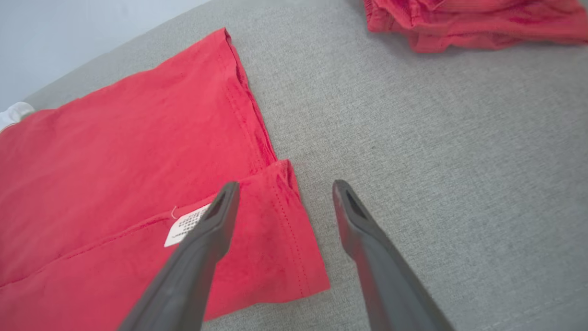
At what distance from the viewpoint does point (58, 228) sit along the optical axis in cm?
19.7

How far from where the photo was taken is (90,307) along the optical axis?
0.526 ft

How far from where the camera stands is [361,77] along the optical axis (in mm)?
194

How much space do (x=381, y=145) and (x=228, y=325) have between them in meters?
0.155

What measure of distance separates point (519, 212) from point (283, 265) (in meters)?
0.145

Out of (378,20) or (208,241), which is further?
(378,20)

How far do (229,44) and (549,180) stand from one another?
0.287 metres

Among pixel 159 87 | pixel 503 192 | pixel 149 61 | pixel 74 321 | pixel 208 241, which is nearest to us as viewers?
pixel 208 241

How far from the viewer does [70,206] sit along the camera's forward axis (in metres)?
0.205

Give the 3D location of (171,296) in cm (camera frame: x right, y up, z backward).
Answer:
(-3.3, -3.5, -5.9)

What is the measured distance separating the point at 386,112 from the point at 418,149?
0.036 meters

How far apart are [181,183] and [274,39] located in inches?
6.59

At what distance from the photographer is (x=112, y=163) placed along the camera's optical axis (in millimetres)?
217

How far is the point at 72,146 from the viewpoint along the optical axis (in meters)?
0.240

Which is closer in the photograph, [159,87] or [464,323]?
[464,323]

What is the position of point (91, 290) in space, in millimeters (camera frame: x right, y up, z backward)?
(-152, -94, -164)

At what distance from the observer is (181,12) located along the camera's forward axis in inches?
19.53

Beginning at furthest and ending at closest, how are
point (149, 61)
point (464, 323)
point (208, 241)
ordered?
point (149, 61), point (464, 323), point (208, 241)

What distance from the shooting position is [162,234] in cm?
16.8

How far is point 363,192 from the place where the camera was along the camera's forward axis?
0.505 feet

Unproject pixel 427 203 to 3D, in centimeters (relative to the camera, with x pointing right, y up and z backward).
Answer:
(8.3, -2.3, -14.4)

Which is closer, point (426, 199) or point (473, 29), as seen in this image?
point (426, 199)

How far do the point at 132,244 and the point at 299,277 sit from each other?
0.421 feet
